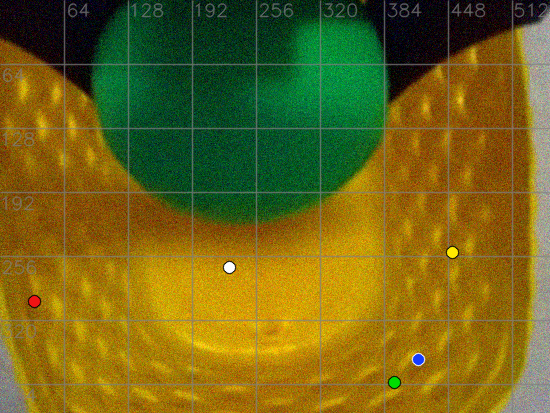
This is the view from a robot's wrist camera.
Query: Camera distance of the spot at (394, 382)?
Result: Around 18cm.
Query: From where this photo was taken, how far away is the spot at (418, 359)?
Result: 18cm.
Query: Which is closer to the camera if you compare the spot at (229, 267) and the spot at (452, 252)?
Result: The spot at (452, 252) is in front.
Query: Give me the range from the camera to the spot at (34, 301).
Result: Approximately 15cm.
